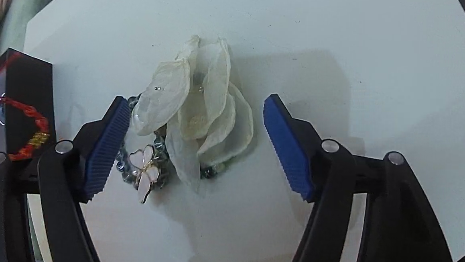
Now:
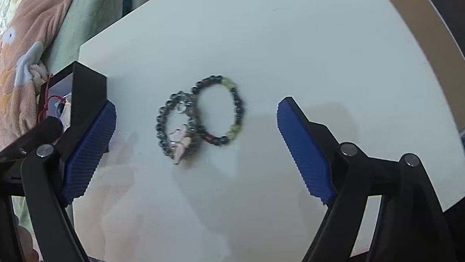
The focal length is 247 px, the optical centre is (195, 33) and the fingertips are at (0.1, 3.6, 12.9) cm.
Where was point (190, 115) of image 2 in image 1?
[156, 133]
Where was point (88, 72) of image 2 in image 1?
[26, 61]
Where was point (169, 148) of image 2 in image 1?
[131, 175]
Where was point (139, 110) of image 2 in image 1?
[90, 113]
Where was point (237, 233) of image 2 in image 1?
out of view
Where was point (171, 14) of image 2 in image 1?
out of view
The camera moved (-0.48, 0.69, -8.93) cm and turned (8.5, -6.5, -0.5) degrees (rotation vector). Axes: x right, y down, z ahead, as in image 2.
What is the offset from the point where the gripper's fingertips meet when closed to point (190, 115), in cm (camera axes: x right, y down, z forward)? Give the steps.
Same point in image 1: (156, 133)
Lens distortion: small
With the camera's turn undone = (156, 133) rotated by (-8.5, 6.5, 0.5) degrees = (181, 177)
Parallax in y = 177 - 115 = 62 px
Pixels from centre = 177 - 33 = 144 px
Depth = (focal length * move down - pixels from centre * move ahead) / parallax = (247 * 0.69 - 144 * (-8.93)) / 62 = (170.43 - (-1285.92)) / 62 = 1456.35 / 62 = 23.5 cm
Right of the camera ≈ -0.5 cm
Down from the camera ≈ 8.0 cm
Offset = (right, down, depth) - fingertips = (-0.5, 8.0, 23.5) - (0.1, 3.6, 12.9) = (-0.6, 4.4, 10.6) cm
Between the fingers? no
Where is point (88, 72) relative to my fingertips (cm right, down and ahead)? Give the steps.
Same point in image 1: (26, 61)
Lens distortion: too large to triangulate
Depth by eye ≈ 31.6 cm
Right of the camera ≈ -14.8 cm
Down from the camera ≈ 5.4 cm
Offset = (right, down, depth) - fingertips = (-14.8, 5.4, 31.6) - (0.1, 3.6, 12.9) = (-14.9, 1.8, 18.7) cm
Between the fingers? no
